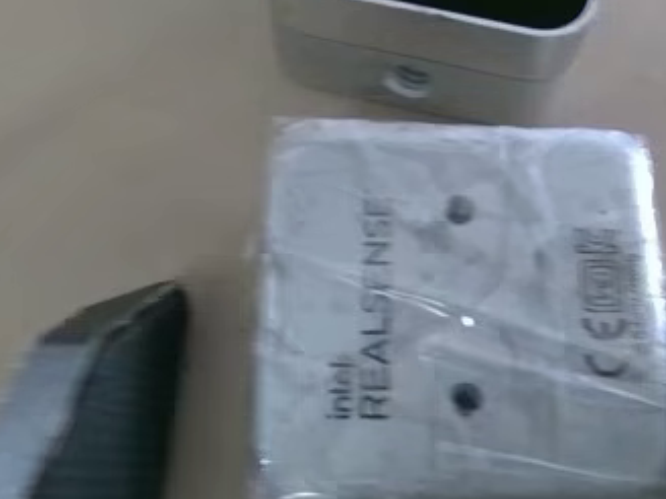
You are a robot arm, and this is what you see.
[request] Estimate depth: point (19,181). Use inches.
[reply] 4.2 in
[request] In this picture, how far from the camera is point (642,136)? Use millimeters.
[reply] 108 mm
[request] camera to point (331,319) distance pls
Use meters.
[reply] 0.085 m
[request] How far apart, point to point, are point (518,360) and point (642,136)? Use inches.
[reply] 1.7 in
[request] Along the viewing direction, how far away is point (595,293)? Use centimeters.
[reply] 8.6 cm
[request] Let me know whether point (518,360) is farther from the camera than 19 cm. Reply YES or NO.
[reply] NO
